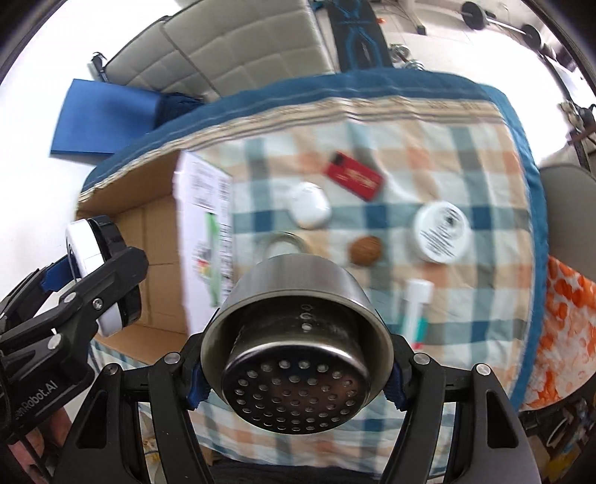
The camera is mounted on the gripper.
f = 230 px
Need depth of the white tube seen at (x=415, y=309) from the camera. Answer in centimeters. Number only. 20.8
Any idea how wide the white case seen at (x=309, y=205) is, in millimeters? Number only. 44
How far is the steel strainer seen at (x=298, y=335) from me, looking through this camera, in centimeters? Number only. 6.8
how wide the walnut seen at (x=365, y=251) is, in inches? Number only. 1.4
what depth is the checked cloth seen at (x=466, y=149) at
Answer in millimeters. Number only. 182
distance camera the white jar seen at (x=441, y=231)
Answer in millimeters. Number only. 198
